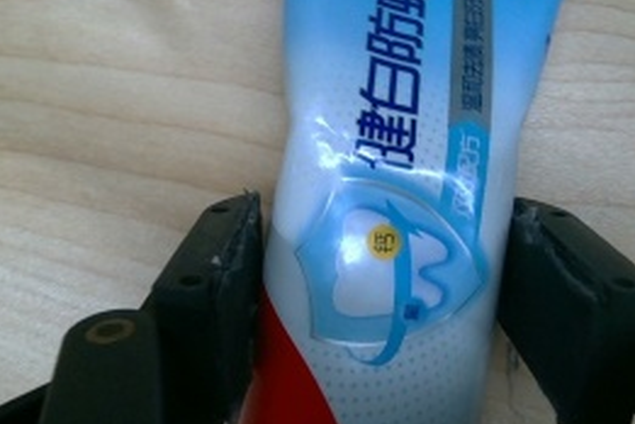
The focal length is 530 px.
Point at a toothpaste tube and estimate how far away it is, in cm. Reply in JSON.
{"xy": [424, 6], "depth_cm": 9.7}
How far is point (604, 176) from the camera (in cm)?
11.2
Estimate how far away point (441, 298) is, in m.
0.088
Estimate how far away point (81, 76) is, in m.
0.109
